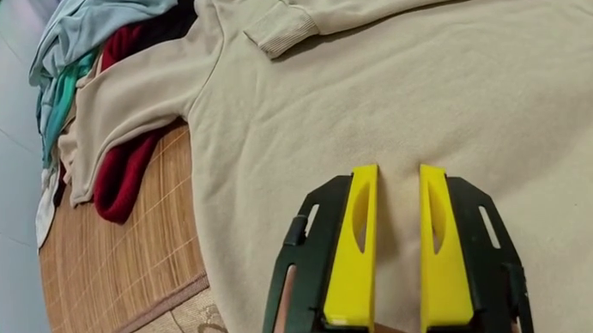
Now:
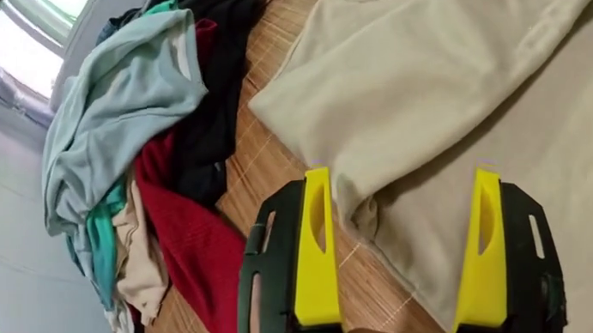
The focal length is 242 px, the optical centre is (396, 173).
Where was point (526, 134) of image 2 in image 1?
[336, 64]
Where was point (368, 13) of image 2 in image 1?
out of view
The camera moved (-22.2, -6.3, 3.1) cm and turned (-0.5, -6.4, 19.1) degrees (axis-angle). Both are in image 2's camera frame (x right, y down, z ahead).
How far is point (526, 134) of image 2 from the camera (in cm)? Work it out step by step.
Match in image 1: (336, 64)
Lens distortion: too large to triangulate
Depth by eye ≈ 24.1 cm
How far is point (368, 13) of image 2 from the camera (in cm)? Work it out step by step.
Match in image 1: out of view, so can't triangulate
Depth by eye ≈ 37.2 cm
